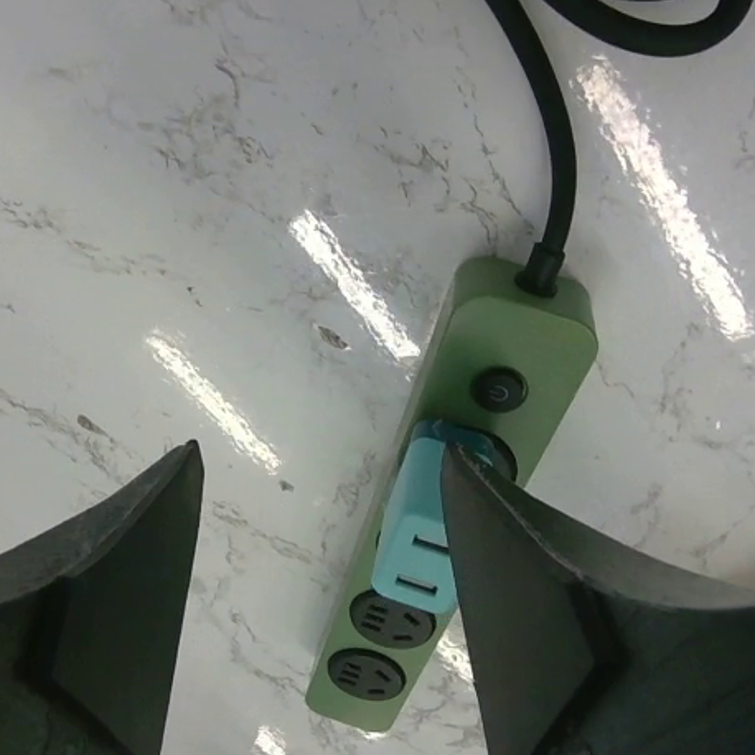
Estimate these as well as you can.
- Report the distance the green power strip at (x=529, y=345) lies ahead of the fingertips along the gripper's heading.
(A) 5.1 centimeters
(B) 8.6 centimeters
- (A) 5.1 centimeters
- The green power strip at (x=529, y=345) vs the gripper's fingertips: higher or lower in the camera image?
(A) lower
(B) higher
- (B) higher
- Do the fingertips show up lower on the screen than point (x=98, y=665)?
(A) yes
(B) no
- (B) no
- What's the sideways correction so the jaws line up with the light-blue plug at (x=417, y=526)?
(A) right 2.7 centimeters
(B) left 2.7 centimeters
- (A) right 2.7 centimeters
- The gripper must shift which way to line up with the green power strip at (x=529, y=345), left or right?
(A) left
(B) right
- (B) right
